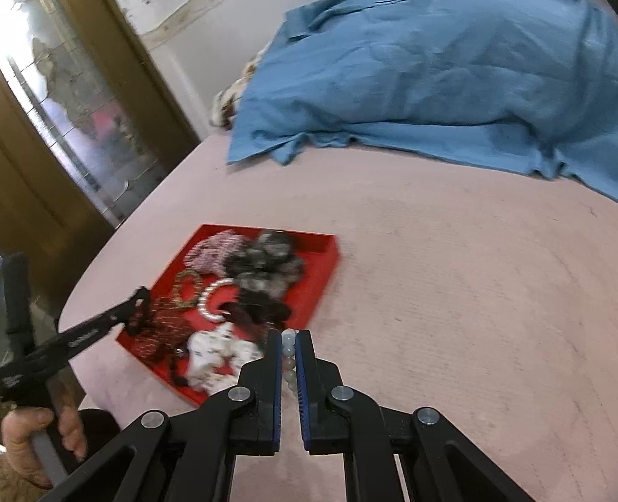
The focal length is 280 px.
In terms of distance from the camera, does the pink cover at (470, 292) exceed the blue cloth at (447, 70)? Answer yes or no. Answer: No
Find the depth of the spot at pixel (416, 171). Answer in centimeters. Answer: 41.8 centimeters
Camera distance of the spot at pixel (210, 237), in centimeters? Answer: 39.9 centimeters
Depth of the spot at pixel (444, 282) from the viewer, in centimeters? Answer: 27.5 centimeters
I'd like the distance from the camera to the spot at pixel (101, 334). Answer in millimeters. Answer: 175 millimeters
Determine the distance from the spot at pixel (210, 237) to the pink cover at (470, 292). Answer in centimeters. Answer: 35.4 centimeters
